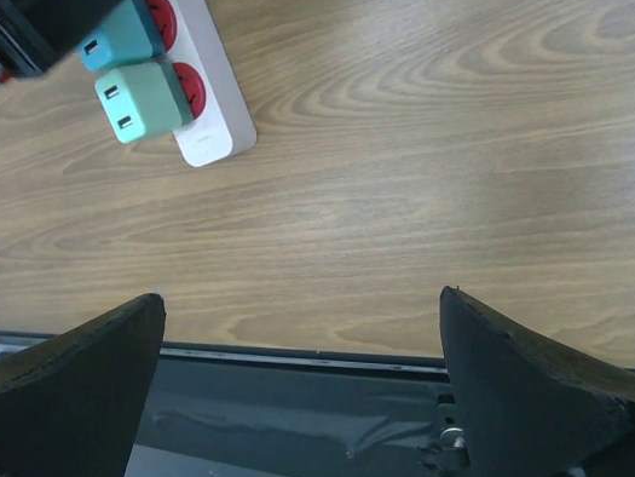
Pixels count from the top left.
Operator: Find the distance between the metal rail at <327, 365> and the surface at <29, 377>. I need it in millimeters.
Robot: 315 mm
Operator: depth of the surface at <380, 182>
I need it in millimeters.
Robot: 303 mm
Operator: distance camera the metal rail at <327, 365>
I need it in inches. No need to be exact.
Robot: 15 in
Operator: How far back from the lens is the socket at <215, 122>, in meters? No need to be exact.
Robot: 0.31 m
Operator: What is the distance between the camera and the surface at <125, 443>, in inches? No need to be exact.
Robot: 5 in
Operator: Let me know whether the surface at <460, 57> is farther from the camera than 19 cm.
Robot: yep
